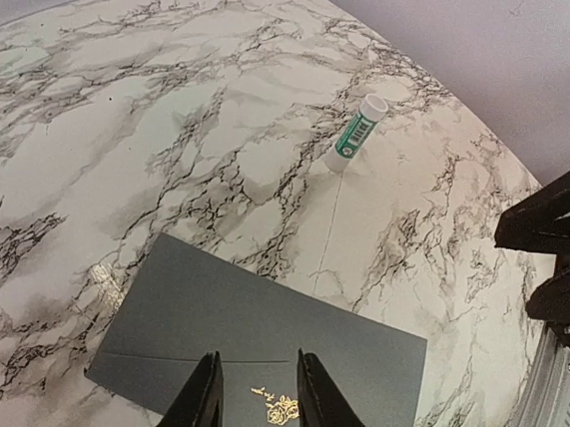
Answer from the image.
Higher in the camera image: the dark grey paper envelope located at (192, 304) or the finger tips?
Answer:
the dark grey paper envelope located at (192, 304)
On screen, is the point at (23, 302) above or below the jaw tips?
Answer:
above
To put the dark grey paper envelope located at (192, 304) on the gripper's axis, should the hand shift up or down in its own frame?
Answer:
down
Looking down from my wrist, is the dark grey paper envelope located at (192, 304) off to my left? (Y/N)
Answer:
Y
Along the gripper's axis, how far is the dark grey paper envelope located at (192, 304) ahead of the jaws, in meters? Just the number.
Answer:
0.093
